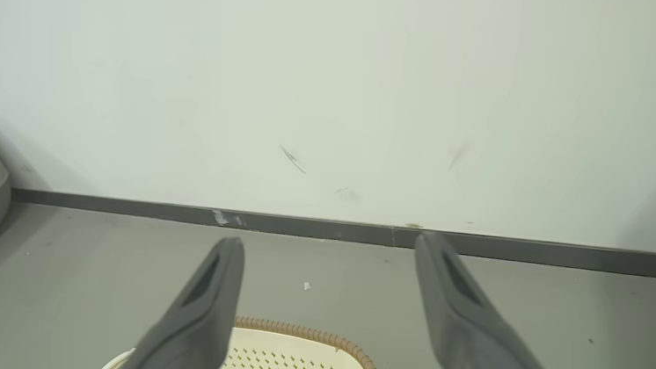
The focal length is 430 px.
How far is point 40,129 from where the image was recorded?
0.85 metres

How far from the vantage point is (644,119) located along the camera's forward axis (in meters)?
0.48

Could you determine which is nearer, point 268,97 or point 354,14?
point 354,14

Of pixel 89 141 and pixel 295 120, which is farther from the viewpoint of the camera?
pixel 89 141

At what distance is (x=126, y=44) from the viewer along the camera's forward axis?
0.65 meters

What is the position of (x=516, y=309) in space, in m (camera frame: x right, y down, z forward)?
(0.264, 0.175, 0.594)

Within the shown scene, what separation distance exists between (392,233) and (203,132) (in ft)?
1.16

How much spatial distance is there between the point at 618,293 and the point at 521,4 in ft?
1.36

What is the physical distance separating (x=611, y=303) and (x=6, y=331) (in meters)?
0.97

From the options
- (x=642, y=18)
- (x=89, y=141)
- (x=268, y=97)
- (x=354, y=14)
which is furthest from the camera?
(x=89, y=141)

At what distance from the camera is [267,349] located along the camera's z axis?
0.47 m

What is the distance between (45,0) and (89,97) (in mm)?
162

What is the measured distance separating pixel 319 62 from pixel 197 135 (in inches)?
10.50

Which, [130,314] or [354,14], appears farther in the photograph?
[130,314]

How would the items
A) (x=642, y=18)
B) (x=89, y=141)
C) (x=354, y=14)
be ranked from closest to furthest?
(x=642, y=18) < (x=354, y=14) < (x=89, y=141)

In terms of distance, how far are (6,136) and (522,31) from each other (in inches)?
39.78

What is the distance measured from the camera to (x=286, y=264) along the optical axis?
2.413 feet

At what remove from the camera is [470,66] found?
504 mm

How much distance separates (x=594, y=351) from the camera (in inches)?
20.80

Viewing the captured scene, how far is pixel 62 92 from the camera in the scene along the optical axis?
0.76 m

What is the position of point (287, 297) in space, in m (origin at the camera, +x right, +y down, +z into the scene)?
(-0.064, 0.182, 0.676)

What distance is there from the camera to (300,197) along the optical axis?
73.0cm

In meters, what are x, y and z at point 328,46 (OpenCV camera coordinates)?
(0.001, -0.167, 0.545)
